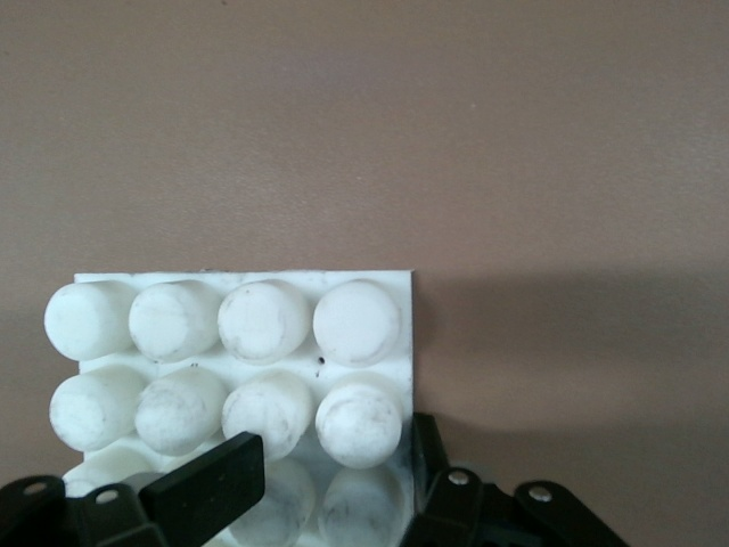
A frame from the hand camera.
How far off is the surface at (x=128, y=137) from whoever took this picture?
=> around 167 mm
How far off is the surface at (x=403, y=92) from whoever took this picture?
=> around 152 mm
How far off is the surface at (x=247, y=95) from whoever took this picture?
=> around 160 mm
